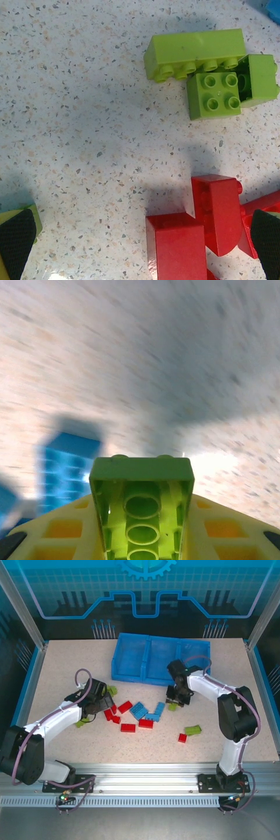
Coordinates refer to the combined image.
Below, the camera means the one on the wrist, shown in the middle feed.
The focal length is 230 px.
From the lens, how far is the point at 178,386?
0.376 feet

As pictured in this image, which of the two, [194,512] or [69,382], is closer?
[194,512]

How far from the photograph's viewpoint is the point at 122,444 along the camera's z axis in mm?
133

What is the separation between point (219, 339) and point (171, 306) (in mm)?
26

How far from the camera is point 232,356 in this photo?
105 millimetres

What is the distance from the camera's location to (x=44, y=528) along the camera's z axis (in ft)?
0.210

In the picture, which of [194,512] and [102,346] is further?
[102,346]

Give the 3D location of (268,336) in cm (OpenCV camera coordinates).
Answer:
(5.6, -3.7, 9.9)

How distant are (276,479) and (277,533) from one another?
72mm

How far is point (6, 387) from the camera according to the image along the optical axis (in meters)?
0.134

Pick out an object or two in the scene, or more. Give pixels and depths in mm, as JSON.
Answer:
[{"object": "yellow-green lego", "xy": [142, 505], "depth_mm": 71}, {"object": "blue brick", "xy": [69, 466], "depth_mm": 122}]

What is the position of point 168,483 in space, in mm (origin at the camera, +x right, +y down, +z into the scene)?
(8, 19, 67)

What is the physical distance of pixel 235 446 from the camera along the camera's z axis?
120 millimetres

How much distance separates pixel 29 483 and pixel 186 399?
4.85 inches

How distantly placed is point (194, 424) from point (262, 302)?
6.2 centimetres

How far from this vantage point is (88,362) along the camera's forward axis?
11.9 centimetres

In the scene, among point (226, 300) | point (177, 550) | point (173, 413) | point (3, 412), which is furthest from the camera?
point (3, 412)

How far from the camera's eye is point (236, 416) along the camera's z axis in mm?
115
